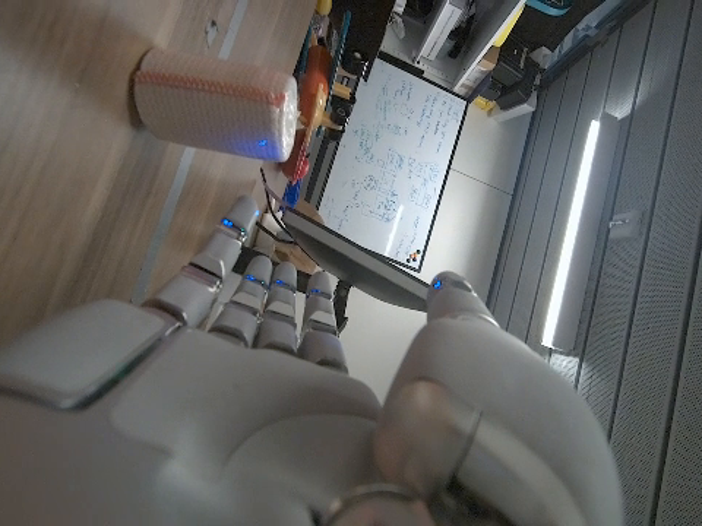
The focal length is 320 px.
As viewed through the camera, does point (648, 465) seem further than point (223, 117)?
Yes

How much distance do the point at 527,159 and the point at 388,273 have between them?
2.15 metres

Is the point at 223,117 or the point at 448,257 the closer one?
the point at 223,117

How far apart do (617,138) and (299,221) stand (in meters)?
1.88

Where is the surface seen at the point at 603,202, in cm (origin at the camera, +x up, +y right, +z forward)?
(27.7, 125.4, 165.4)

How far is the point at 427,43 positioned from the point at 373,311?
1592mm

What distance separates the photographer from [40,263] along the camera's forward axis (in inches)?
5.45

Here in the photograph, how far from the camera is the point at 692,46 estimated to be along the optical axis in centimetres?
142.4

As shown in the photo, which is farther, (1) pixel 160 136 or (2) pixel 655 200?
(2) pixel 655 200

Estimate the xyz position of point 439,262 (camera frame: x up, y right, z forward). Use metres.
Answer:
(0.002, 0.606, 2.242)

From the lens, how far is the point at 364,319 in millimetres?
2343

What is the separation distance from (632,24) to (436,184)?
1181 millimetres

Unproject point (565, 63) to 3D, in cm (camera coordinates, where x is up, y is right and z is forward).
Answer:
(113.8, 132.1, 206.5)

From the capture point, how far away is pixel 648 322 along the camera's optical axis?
1341 millimetres

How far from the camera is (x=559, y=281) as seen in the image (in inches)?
65.72

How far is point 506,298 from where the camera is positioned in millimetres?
2134

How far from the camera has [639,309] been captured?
138.4cm

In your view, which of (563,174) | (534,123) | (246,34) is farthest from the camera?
(534,123)

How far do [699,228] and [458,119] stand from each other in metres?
1.21

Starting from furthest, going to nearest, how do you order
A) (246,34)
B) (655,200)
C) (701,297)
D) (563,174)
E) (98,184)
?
(563,174), (655,200), (701,297), (246,34), (98,184)

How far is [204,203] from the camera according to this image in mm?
318

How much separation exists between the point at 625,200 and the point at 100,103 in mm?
1988

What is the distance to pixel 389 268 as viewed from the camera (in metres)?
0.55
